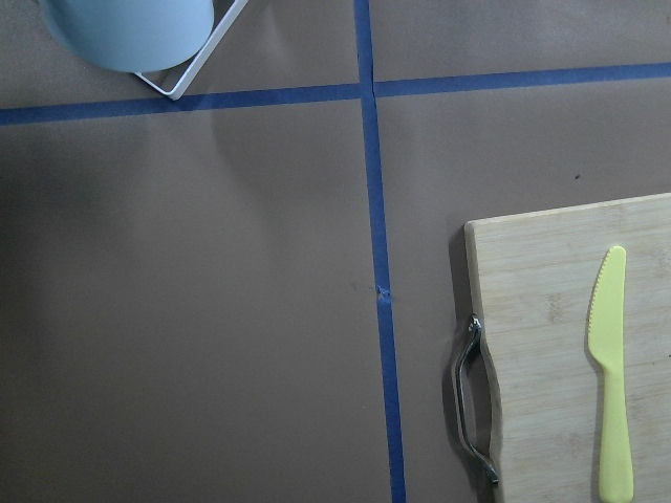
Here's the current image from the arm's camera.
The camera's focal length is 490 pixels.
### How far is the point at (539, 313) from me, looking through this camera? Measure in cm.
about 30.9 cm

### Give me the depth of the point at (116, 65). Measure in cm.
about 20.7 cm

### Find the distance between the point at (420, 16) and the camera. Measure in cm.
about 30.9 cm

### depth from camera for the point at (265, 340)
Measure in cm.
about 31.5 cm

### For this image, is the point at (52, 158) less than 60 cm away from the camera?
yes

